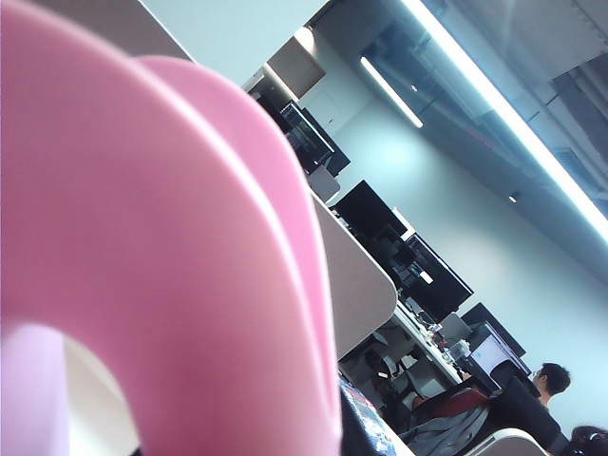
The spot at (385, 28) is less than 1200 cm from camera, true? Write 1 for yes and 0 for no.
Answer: 1
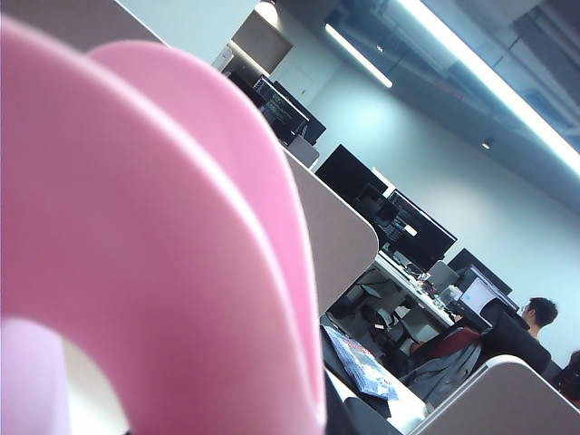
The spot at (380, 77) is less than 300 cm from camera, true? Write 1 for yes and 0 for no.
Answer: 0
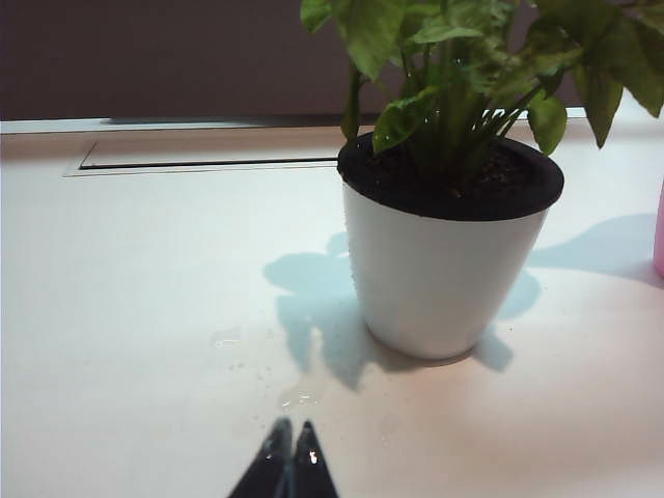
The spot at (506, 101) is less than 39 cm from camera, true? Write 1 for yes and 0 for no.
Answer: 1
